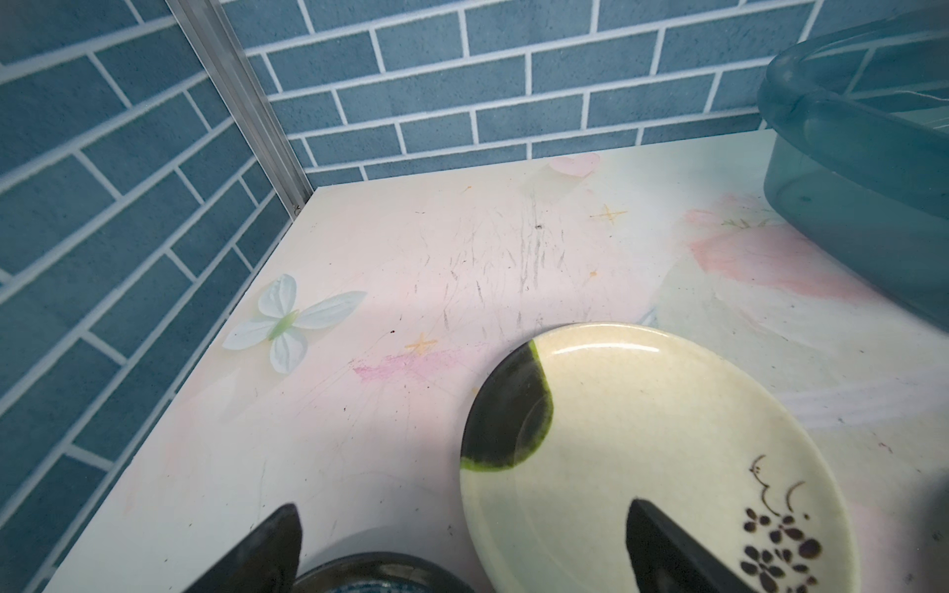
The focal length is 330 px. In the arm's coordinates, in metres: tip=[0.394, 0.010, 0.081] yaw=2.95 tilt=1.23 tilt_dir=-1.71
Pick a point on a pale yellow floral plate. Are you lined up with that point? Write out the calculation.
Pale yellow floral plate: pixel (642, 451)
Where the gripper would land, going straight down: (485, 552)
Offset right in the image ≈ 0.079 m
Offset up in the image ≈ 0.040 m
Image right, in the arm's axes = (cos(yaw), sin(yaw)) = (cos(2.95), sin(2.95)) = (-0.982, 0.190)
Image up, in the arm's axes = (-sin(yaw), cos(yaw)) = (-0.190, -0.982)
Move = offset right · image right + offset up · image up = 0.079 · (-0.982, 0.190) + 0.040 · (-0.190, -0.982) = (-0.085, -0.024) m
Target = tip + move = (0.394, 0.010) + (-0.085, -0.024) = (0.309, -0.014) m
Distance to move = √((-0.085)² + (-0.024)²) = 0.088 m
Lined up (within 0.02 m)? 0.088 ≥ 0.02, so no
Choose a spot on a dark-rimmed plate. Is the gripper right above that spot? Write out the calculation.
Dark-rimmed plate: pixel (380, 564)
Where the gripper would land, going straight down: (485, 552)
Offset right in the image ≈ -0.046 m
Offset up in the image ≈ -0.003 m
Image right, in the arm's axes = (cos(yaw), sin(yaw)) = (cos(2.95), sin(2.95)) = (-0.982, 0.190)
Image up, in the arm's axes = (-sin(yaw), cos(yaw)) = (-0.190, -0.982)
Move = offset right · image right + offset up · image up = -0.046 · (-0.982, 0.190) + (-0.003) · (-0.190, -0.982) = (0.046, -0.006) m
Target = tip + move = (0.394, 0.010) + (0.046, -0.006) = (0.440, 0.004) m
Distance to move = √(0.046² + (-0.006)²) = 0.046 m
Lined up (within 0.02 m)? 0.046 ≥ 0.02, so no
